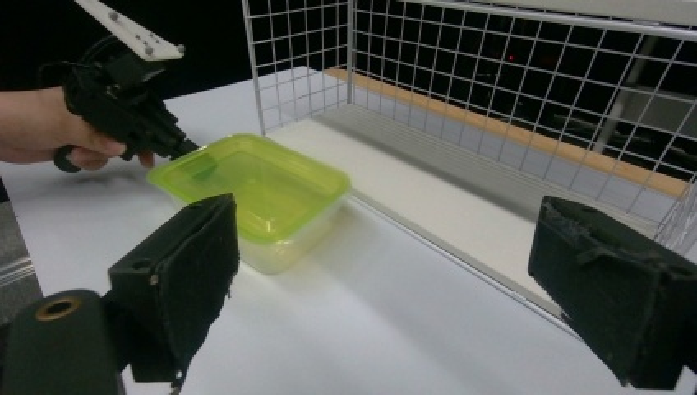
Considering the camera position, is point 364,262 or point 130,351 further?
point 364,262

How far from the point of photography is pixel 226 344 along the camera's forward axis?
23.4 centimetres

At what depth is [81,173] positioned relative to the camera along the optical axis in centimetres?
39.6

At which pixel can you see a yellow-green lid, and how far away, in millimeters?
(253, 190), 336 millimeters

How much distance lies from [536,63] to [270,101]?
0.380 m

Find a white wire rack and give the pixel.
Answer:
(459, 81)

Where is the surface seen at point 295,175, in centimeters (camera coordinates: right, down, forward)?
(-5.0, -2.1, 33.9)

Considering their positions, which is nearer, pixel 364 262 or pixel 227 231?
pixel 227 231

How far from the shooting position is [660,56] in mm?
331

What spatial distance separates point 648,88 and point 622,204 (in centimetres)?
11.2

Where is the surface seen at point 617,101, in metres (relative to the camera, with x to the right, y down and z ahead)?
(0.270, -0.096, 0.356)

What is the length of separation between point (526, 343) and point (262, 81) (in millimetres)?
592

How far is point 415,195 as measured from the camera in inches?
13.79

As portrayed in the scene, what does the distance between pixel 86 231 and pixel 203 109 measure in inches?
11.02

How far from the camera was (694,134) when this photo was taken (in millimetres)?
314

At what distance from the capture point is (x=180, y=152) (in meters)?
0.348

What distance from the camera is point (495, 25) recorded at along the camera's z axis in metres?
0.423

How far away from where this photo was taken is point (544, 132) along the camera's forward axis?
44.8 cm

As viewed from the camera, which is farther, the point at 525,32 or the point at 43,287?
the point at 525,32
